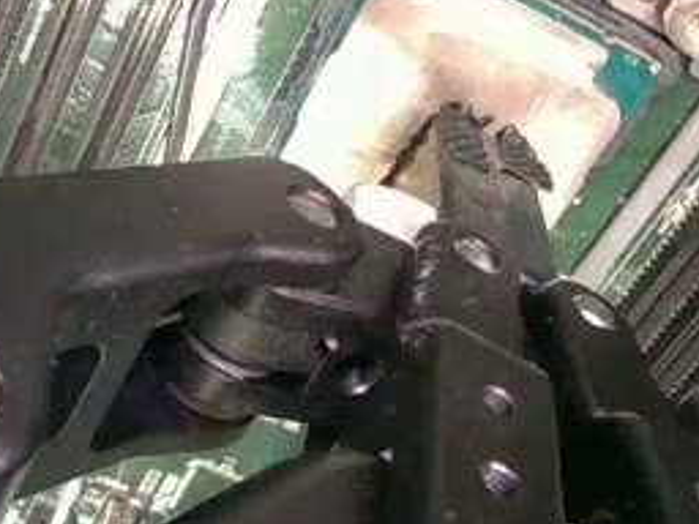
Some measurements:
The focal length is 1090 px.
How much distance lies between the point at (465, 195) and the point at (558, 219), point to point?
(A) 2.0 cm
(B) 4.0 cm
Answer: (B) 4.0 cm
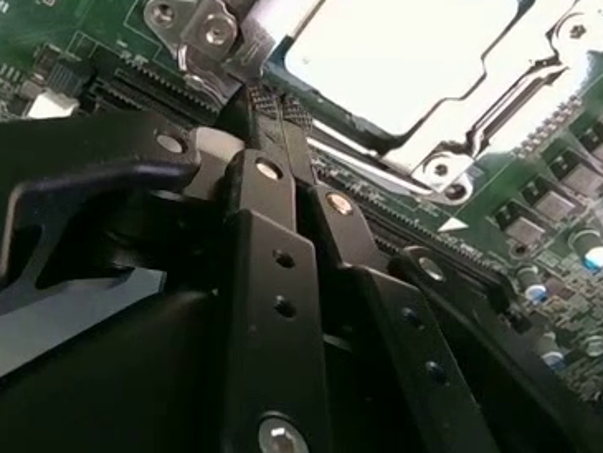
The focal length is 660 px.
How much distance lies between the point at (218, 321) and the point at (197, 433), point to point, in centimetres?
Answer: 1.6 cm
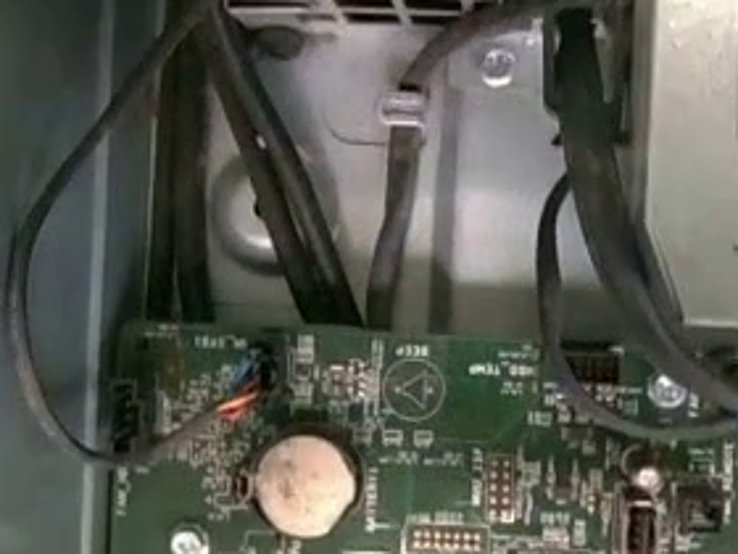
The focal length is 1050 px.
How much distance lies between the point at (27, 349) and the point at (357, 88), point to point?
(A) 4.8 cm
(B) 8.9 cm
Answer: (B) 8.9 cm
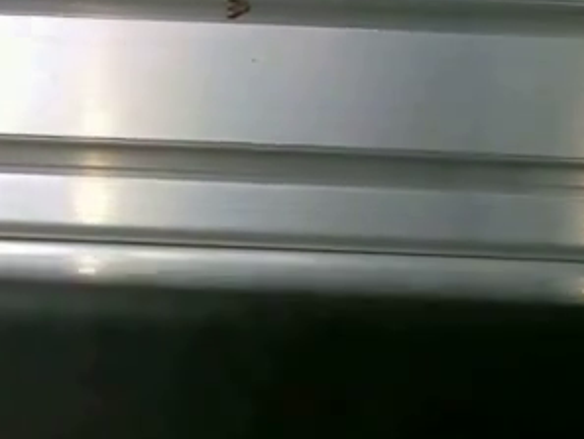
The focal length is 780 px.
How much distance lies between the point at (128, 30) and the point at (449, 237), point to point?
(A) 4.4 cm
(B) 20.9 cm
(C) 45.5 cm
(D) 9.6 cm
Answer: (D) 9.6 cm
